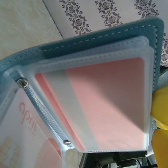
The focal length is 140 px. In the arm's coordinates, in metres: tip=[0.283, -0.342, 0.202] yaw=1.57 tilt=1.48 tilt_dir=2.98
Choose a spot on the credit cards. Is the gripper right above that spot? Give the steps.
Credit cards: pixel (98, 116)
Where the gripper would land: (53, 148)
Error right in the picture ≈ -0.009 m, after correcting for the viewing angle (in raw pixels, the point is right of the landing spot)
Error up in the picture ≈ 0.007 m
Picture right, in the arm's axes = (cos(yaw), sin(yaw)) = (cos(1.57), sin(1.57)) = (0.001, 1.000)
Picture up, in the arm's axes = (-sin(yaw), cos(yaw)) = (-1.000, 0.001)
Move = error right * picture right + error up * picture up = -0.009 * (0.001, 1.000) + 0.007 * (-1.000, 0.001) = (-0.007, -0.009) m
Goal = tip + move = (0.283, -0.342) + (-0.007, -0.009) = (0.276, -0.351) m
Length of the move = sqrt((-0.007)^2 + (-0.009)^2) = 0.011 m
Lined up (within 0.02 m)? 0.011 < 0.02, so yes
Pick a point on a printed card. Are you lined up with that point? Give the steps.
Printed card: pixel (21, 140)
Where the gripper would land: (53, 148)
Error right in the picture ≈ -0.031 m
Error up in the picture ≈ -0.011 m, after correcting for the viewing angle (in raw pixels, the point is above the landing spot)
Picture right, in the arm's axes = (cos(yaw), sin(yaw)) = (cos(1.57), sin(1.57)) = (0.001, 1.000)
Picture up, in the arm's axes = (-sin(yaw), cos(yaw)) = (-1.000, 0.001)
Move = error right * picture right + error up * picture up = -0.031 * (0.001, 1.000) + (-0.011) * (-1.000, 0.001) = (0.011, -0.031) m
Goal = tip + move = (0.283, -0.342) + (0.011, -0.031) = (0.294, -0.373) m
Length of the move = sqrt(0.011^2 + (-0.031)^2) = 0.033 m
Lined up (within 0.02 m)? 0.033 >= 0.02, so no
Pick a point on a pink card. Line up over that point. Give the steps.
Pink card: pixel (119, 101)
Where the gripper would land: (53, 148)
Error right in the picture ≈ -0.014 m, after correcting for the viewing angle (in raw pixels, the point is right of the landing spot)
Error up in the picture ≈ 0.007 m
Picture right, in the arm's axes = (cos(yaw), sin(yaw)) = (cos(1.57), sin(1.57)) = (0.001, 1.000)
Picture up, in the arm's axes = (-sin(yaw), cos(yaw)) = (-1.000, 0.001)
Move = error right * picture right + error up * picture up = -0.014 * (0.001, 1.000) + 0.007 * (-1.000, 0.001) = (-0.007, -0.014) m
Goal = tip + move = (0.283, -0.342) + (-0.007, -0.014) = (0.276, -0.356) m
Length of the move = sqrt((-0.007)^2 + (-0.014)^2) = 0.016 m
Lined up already (within 0.02 m)? 0.016 < 0.02, so yes
